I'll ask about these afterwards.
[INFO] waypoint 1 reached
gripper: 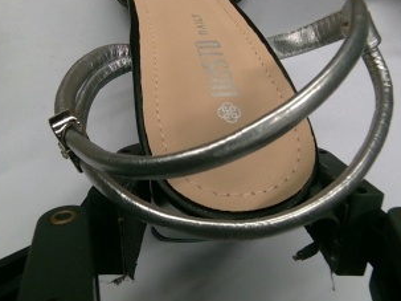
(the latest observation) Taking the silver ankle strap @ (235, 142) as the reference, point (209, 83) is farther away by 3.5 cm.
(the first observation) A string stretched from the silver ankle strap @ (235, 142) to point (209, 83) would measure 4.0 cm.
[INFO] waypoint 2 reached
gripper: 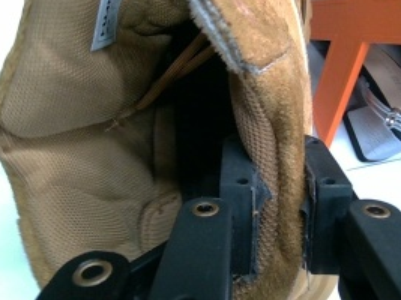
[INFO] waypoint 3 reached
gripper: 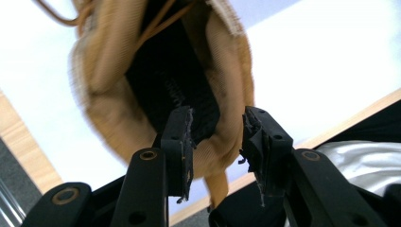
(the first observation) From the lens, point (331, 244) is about 7.5 cm away.
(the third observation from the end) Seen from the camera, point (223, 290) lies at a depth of 11.1 cm.
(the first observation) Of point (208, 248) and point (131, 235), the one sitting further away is point (208, 248).
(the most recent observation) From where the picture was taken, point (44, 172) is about 26.5 cm away.
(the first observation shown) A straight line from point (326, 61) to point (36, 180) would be 17.1 cm long.
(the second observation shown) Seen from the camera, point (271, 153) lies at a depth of 8.4 cm.
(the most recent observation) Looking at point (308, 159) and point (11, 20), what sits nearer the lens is point (308, 159).
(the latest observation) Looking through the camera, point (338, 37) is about 25.9 cm away.
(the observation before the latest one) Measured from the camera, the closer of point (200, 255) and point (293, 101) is point (200, 255).
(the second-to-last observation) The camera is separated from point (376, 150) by 26.1 cm.
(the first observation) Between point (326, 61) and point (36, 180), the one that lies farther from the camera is point (326, 61).
